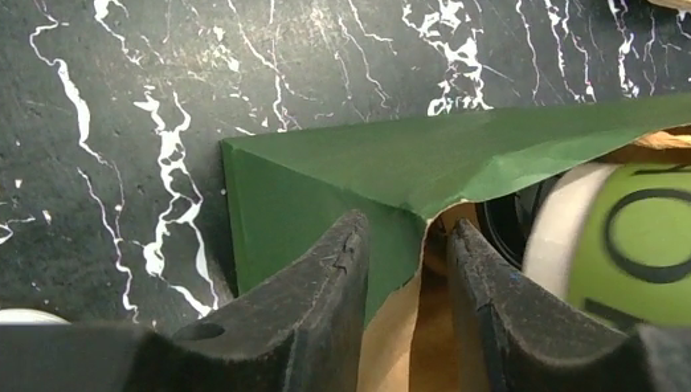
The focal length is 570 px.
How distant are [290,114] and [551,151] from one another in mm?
267

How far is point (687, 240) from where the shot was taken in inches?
4.70

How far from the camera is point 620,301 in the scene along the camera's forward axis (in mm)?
127

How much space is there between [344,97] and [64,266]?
201mm

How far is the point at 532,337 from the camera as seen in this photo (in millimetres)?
69

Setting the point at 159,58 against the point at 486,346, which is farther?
the point at 159,58

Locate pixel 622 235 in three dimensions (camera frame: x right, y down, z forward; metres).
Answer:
(0.066, 0.009, 0.130)

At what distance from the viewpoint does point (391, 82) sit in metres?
0.409

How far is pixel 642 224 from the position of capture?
0.419 ft

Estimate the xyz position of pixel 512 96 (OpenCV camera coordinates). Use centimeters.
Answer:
(13.4, -8.0, 44.2)

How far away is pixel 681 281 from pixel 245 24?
1.048ft

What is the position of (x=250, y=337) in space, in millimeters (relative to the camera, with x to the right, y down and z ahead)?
(-11, 17, 74)

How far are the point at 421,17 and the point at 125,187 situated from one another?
0.231 m

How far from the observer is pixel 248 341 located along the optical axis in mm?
72

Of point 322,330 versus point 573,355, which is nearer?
point 573,355

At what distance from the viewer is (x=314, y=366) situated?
0.085 m

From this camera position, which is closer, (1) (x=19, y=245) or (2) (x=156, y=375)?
(2) (x=156, y=375)

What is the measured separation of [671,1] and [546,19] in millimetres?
101

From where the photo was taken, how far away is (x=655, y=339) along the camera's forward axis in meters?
0.035

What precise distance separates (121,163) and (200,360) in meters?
0.342

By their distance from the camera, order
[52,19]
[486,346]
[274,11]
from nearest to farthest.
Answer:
1. [486,346]
2. [52,19]
3. [274,11]

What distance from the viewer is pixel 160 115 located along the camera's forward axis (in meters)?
0.365

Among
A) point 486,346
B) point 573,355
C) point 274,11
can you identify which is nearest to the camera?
point 573,355
